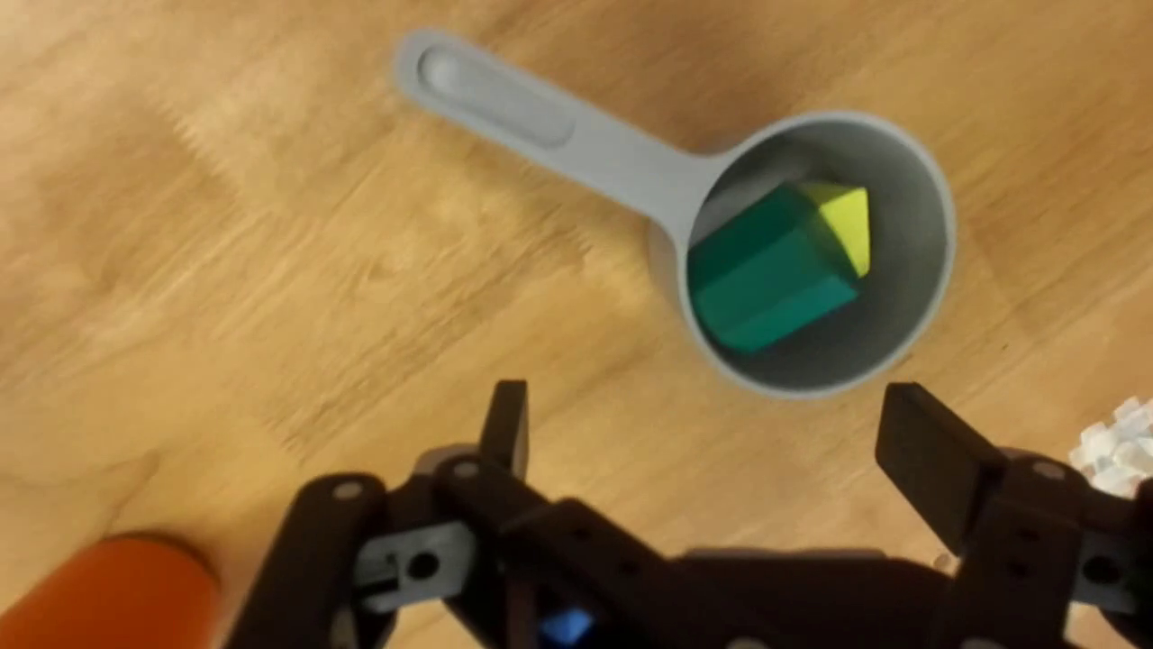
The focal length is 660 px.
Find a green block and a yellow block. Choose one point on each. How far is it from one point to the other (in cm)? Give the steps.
Green block: pixel (770, 267), depth ≈ 20.6 cm
Yellow block: pixel (842, 201), depth ≈ 20.5 cm
Offset in the image plane ≈ 3.0 cm
Depth offset = 20.6 − 20.5 = 0.1 cm
Distance = √(offset in the image plane² + depth offset²) = √(3.0² + 0.1²) = 3.0 cm
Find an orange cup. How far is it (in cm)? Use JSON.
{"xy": [130, 598], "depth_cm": 21.0}
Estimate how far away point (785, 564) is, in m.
0.095
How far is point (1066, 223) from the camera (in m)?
0.269
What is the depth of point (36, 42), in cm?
19.3
